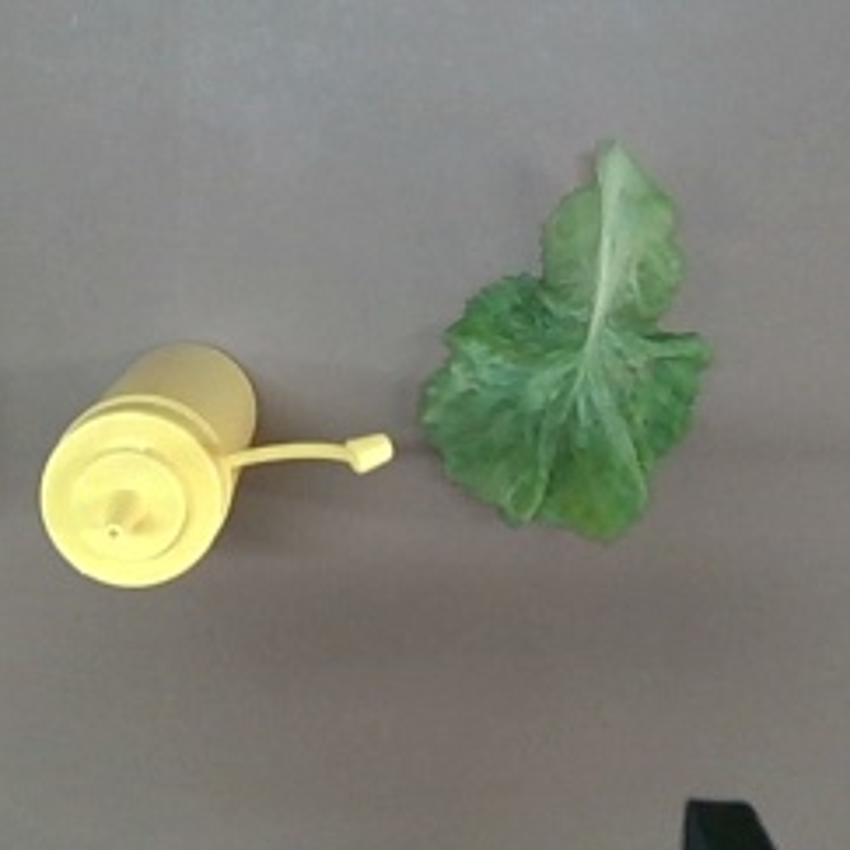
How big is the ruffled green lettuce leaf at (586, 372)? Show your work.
True span ≈ 13.8 cm
Edge pixels: (478, 498), (681, 263)
Span in the image = √((681 - 478)² + (498 - 263)²) = 311 px
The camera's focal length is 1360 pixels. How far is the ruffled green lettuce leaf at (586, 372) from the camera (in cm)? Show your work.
Depth = focal length · true span / span in the image = 1360 · 13.8 / 311 = 60.3 cm
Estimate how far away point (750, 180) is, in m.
0.599
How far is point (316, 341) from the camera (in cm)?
61.1
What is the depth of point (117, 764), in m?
0.640
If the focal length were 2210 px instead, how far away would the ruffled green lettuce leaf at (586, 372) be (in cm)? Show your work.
Depth = focal length · true span / span in the image = 2210 · 13.8 / 311 = 98.1 cm
